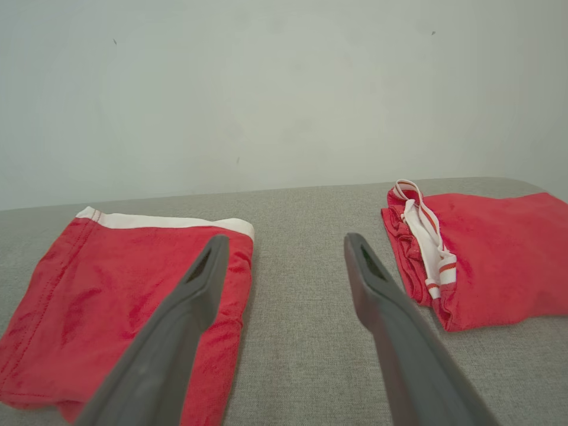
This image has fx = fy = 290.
### Which is more close to camera, pixel [407, 326] or pixel [297, 244]?
Pixel [407, 326]

### how far between pixel [313, 216] and pixel [268, 107]
315 mm

### what is distance of pixel [328, 129] to the camera
598 mm

### What is the distance between the camera and pixel [313, 216]?
364 mm

### How far is pixel [268, 107] from me, looking through this camera?
589 mm

### Tell me how far into the scene pixel [487, 353] sits, measured from the camera.
184 mm

### From the camera, how far is pixel [170, 16]?
533 mm

### how far apart pixel [170, 16] and pixel [407, 326]
638 mm

